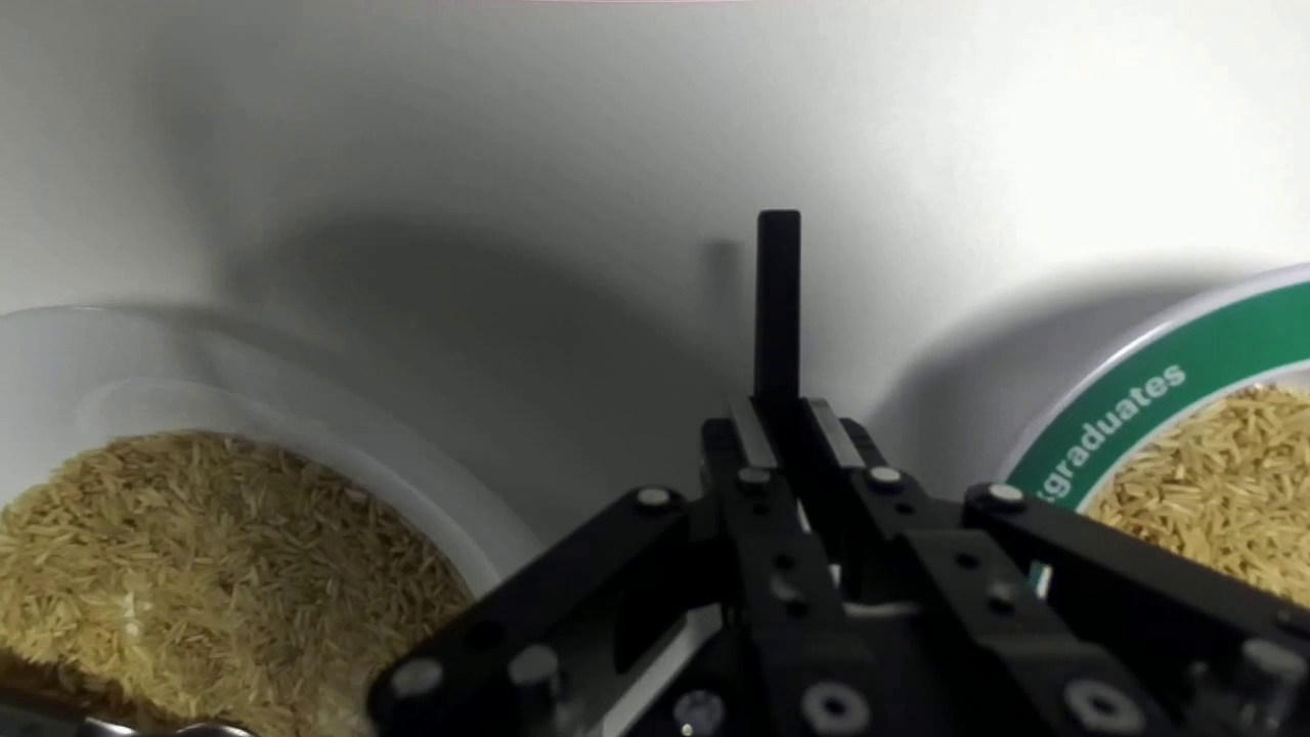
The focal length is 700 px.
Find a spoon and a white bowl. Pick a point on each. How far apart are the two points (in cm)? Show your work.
Spoon: at (778, 308), depth ≈ 16.6 cm
White bowl: at (338, 430), depth ≈ 19.2 cm
Difference in the image plane ≈ 12.0 cm
Depth difference = 19.2 - 16.6 = 2.6 cm
Distance = √(difference in the image plane² + depth difference²) = √(12.0² + 2.6²) = 12.3 cm
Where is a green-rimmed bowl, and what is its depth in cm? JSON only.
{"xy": [1121, 415], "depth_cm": 14.6}
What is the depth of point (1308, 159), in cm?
18.1
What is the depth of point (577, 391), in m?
0.20
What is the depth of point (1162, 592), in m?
0.10
